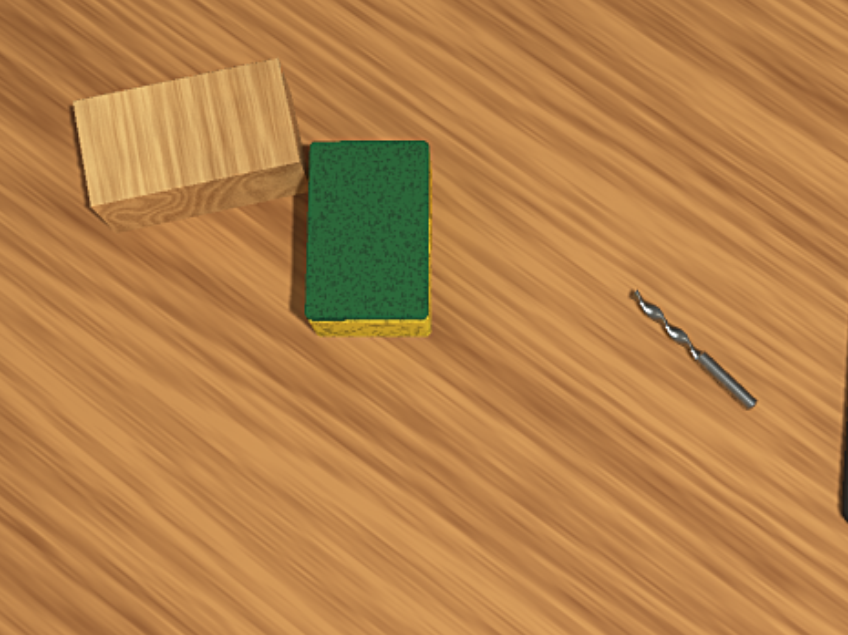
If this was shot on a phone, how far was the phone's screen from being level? About 16 degrees
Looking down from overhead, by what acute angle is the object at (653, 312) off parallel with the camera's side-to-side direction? About 46 degrees
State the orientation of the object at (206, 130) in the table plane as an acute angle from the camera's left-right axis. About 12 degrees
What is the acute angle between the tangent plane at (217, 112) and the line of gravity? About 90 degrees
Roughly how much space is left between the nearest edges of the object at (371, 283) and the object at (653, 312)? About 4.5 inches
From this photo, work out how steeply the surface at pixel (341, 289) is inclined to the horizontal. About 0 degrees
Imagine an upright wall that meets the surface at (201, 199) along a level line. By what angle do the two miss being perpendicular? About 90 degrees
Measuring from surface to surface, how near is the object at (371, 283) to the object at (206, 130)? About 0.2 inches
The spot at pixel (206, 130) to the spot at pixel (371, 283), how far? About 5.0 inches
